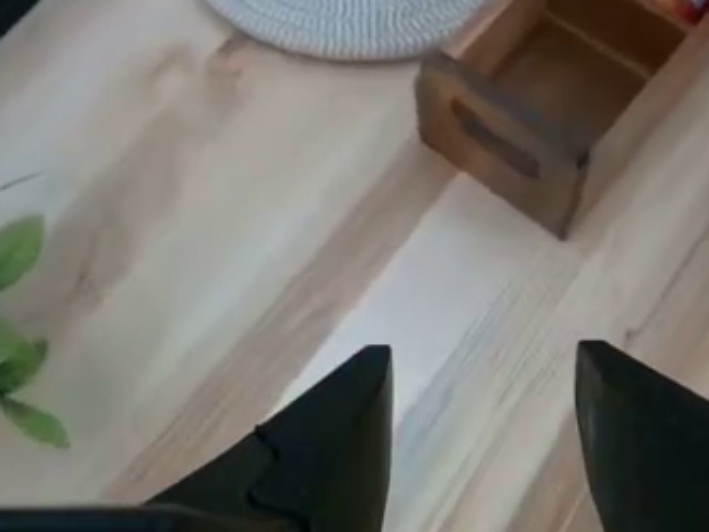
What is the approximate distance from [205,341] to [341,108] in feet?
0.387

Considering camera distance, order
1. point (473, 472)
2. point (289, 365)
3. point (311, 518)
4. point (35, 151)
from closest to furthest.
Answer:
point (311, 518)
point (473, 472)
point (289, 365)
point (35, 151)

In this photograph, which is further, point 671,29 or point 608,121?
point 608,121

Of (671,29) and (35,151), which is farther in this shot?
(35,151)

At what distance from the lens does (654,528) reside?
75 mm

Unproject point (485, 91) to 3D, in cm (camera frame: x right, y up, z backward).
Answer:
(4.6, 6.1, -23.9)

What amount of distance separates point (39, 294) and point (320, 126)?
0.139 meters

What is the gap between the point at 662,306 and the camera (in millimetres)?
269

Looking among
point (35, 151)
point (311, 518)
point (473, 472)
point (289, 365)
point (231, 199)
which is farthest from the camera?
point (35, 151)

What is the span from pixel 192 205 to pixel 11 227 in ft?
0.313

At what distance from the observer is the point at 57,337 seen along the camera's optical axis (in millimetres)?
302

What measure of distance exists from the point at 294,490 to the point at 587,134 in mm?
260

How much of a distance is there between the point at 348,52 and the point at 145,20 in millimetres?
105

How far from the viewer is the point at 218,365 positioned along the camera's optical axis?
11.35 inches

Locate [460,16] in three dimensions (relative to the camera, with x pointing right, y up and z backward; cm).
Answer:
(4.9, 11.4, -31.4)

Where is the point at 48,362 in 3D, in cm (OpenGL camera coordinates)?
(-12.4, -4.0, -29.9)

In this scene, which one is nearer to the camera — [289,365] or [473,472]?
[473,472]

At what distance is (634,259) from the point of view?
0.276 m

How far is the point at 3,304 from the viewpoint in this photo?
31.0 centimetres

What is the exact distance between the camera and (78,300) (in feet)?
1.004

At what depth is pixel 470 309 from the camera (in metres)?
0.280

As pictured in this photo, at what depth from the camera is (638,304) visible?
0.270 meters

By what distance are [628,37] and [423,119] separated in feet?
0.308
